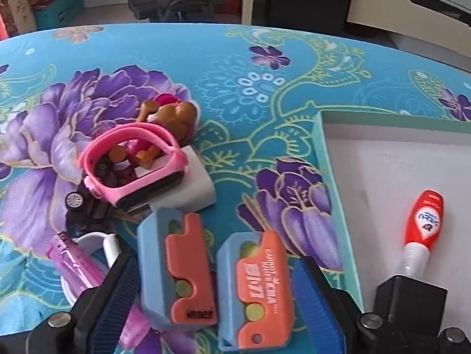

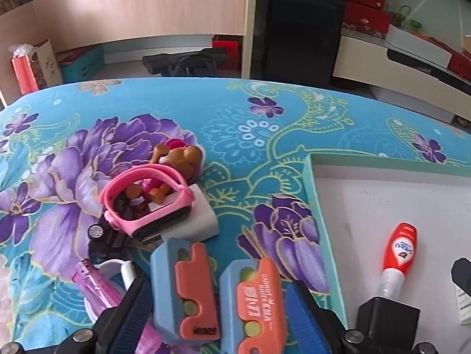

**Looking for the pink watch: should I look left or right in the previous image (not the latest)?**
left

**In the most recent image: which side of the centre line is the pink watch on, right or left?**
left

